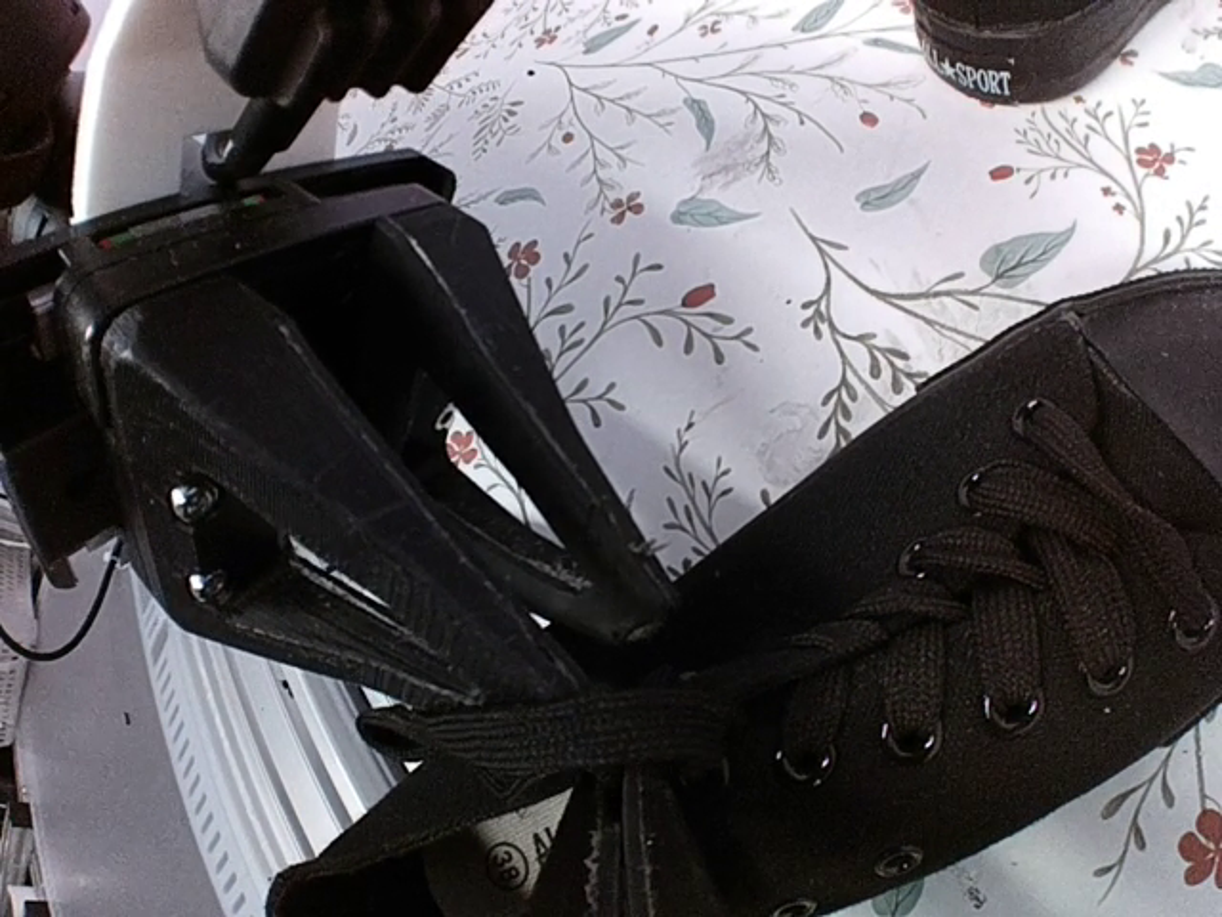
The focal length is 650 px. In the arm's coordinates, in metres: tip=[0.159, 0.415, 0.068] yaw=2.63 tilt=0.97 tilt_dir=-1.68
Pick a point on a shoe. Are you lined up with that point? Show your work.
Shoe: pixel (965, 625)
Going straight down, the gripper lands at: (622, 788)
Gap right in the image ≈ 0.053 m
Gap up in the image ≈ 0.020 m
Image right, in the arm's axes = (cos(yaw), sin(yaw)) = (cos(2.63), sin(2.63)) = (-0.872, 0.490)
Image up, in the arm's axes = (-sin(yaw), cos(yaw)) = (-0.490, -0.872)
Move = gap right × image right + gap up × image up = 0.053 × (-0.872, 0.490) + 0.020 × (-0.490, -0.872) = (-0.056, 0.009) m
New position = tip + move = (0.159, 0.415) + (-0.056, 0.009) = (0.103, 0.424) m
Distance to move = √((-0.056)² + 0.009²) = 0.057 m
Lined up (within 0.02 m)? 0.057 ≥ 0.02, so no
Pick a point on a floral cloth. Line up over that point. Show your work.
Floral cloth: pixel (753, 220)
Going straight down, the gripper lands at: (622, 788)
Gap right in the image ≈ 0.020 m
Gap up in the image ≈ 0.153 m
Image right, in the arm's axes = (cos(yaw), sin(yaw)) = (cos(2.63), sin(2.63)) = (-0.872, 0.490)
Image up, in the arm's axes = (-sin(yaw), cos(yaw)) = (-0.490, -0.872)
Move = gap right × image right + gap up × image up = 0.020 × (-0.872, 0.490) + 0.153 × (-0.490, -0.872) = (-0.092, -0.124) m
New position = tip + move = (0.159, 0.415) + (-0.092, -0.124) = (0.067, 0.291) m
Distance to move = √((-0.092)² + (-0.124)²) = 0.154 m
Lined up before the move (within 0.02 m)? 0.154 ≥ 0.02, so no
